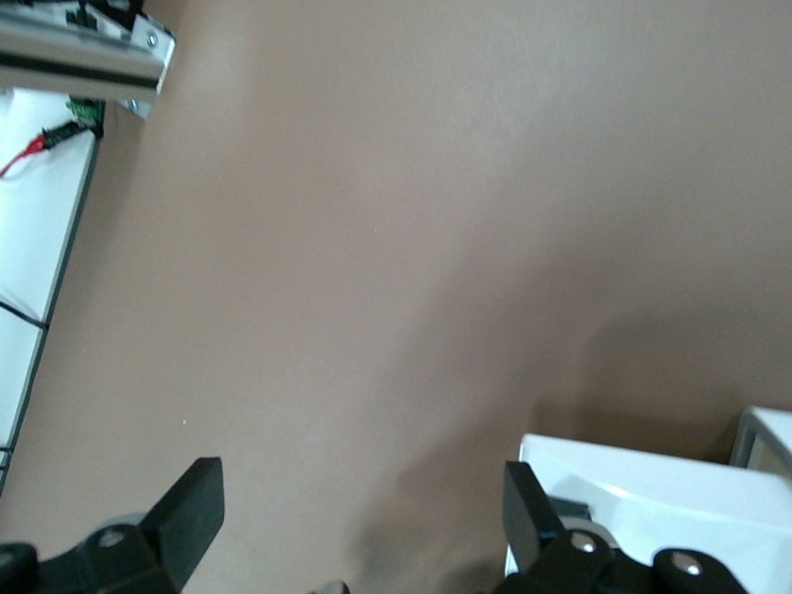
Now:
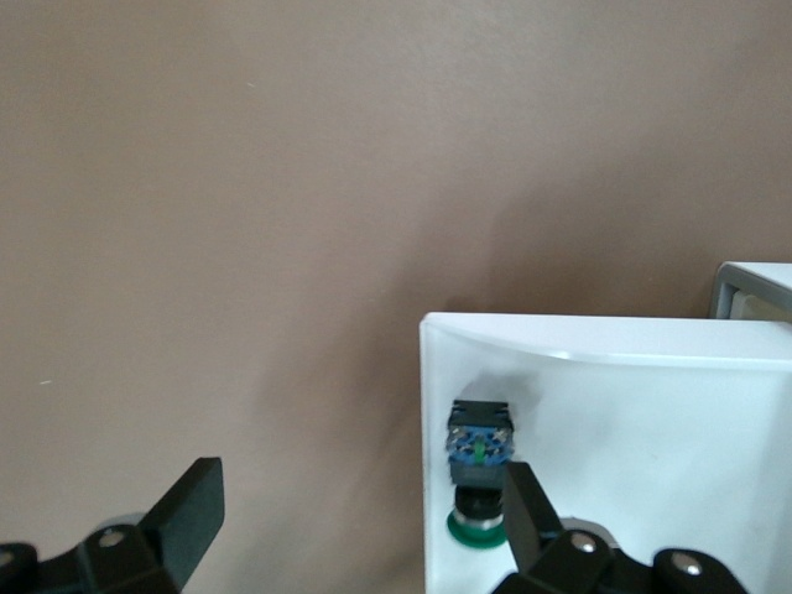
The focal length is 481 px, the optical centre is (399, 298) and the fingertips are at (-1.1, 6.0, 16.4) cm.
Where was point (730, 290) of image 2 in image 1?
[751, 434]
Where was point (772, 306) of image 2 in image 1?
[778, 458]
